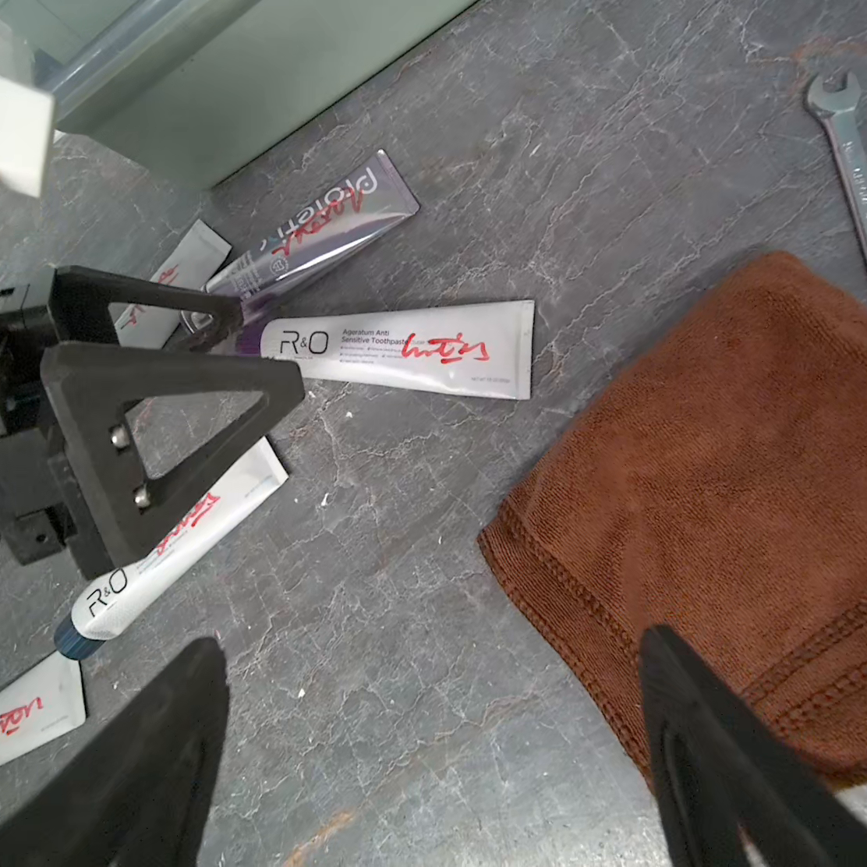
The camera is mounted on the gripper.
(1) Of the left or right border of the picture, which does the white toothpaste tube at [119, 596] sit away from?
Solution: right
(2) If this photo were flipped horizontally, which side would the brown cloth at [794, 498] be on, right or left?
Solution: left
